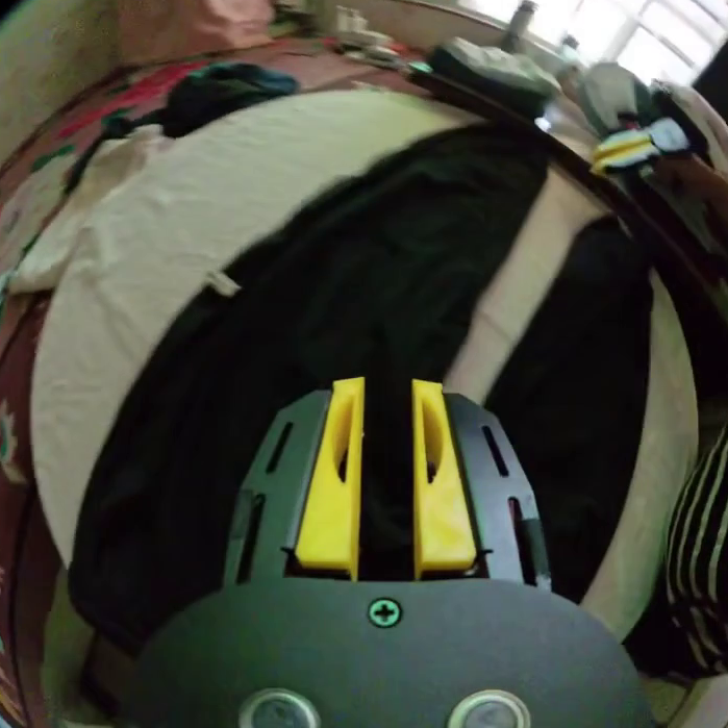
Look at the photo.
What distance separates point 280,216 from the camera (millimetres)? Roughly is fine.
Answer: 349 mm
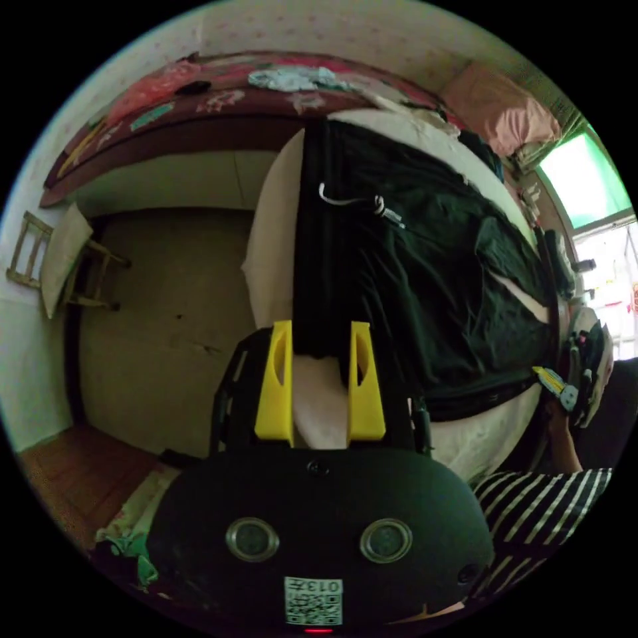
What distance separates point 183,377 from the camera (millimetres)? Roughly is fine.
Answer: 897 mm
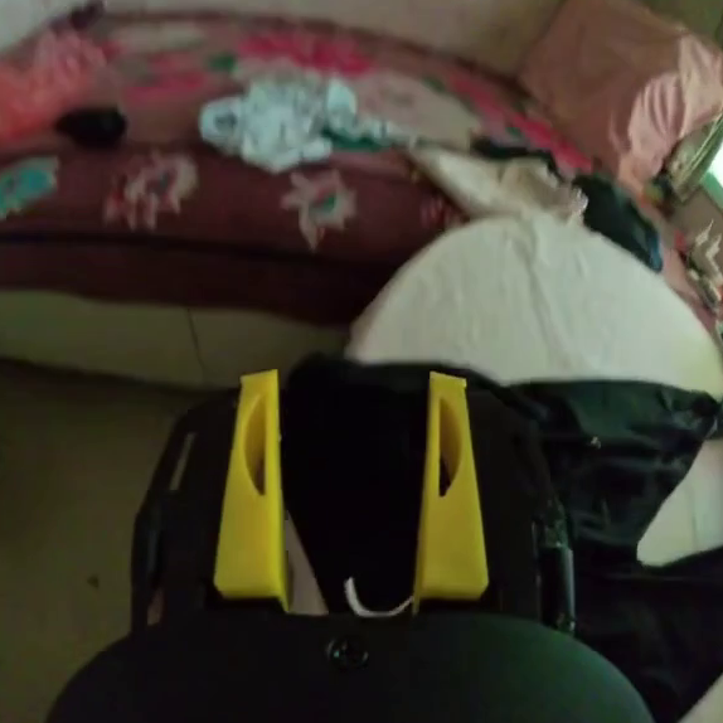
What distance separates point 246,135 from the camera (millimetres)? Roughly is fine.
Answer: 591 mm
